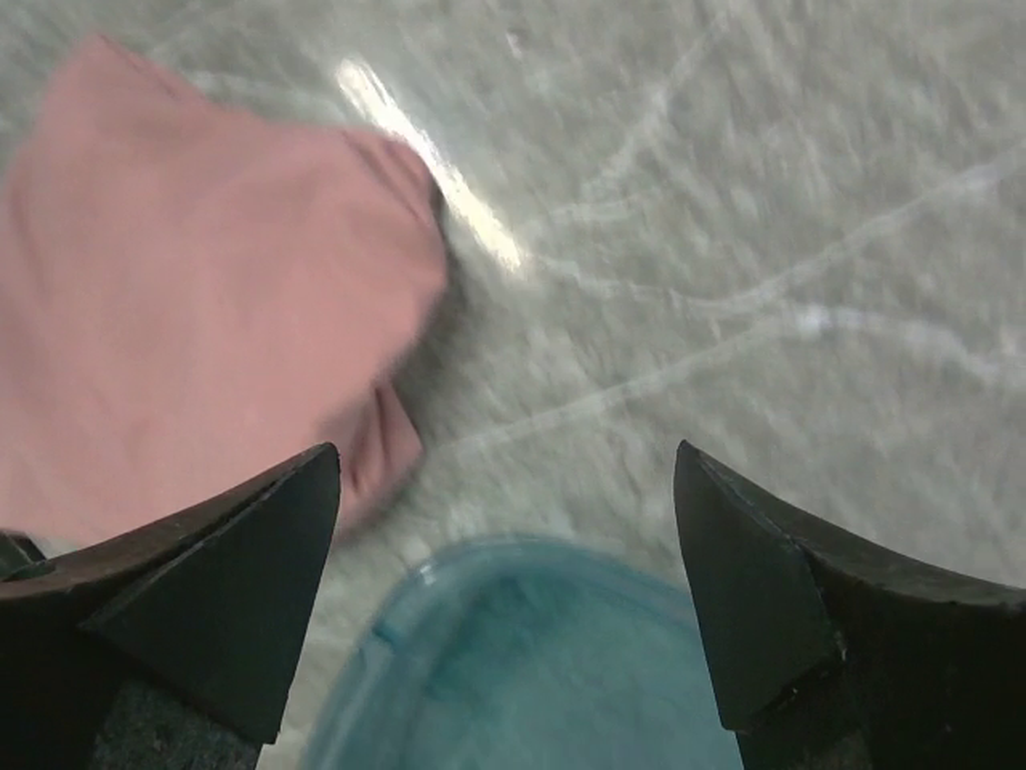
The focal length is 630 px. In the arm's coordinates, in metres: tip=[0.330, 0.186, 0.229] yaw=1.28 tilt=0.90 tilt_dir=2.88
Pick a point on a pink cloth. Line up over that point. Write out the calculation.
Pink cloth: pixel (222, 276)
Spot straight below the gripper: (535, 421)
Error right in the image ≈ -0.149 m
Error up in the image ≈ 0.073 m
Image right, in the arm's axes = (cos(yaw), sin(yaw)) = (cos(1.28), sin(1.28)) = (0.287, 0.958)
Image up, in the arm's axes = (-sin(yaw), cos(yaw)) = (-0.958, 0.287)
Move = error right * image right + error up * image up = -0.149 * (0.287, 0.958) + 0.073 * (-0.958, 0.287) = (-0.113, -0.122) m
Goal = tip + move = (0.330, 0.186) + (-0.113, -0.122) = (0.217, 0.064) m
Length of the move = sqrt((-0.113)^2 + (-0.122)^2) = 0.166 m
Already lined up (within 0.02 m)? 0.166 >= 0.02, so no
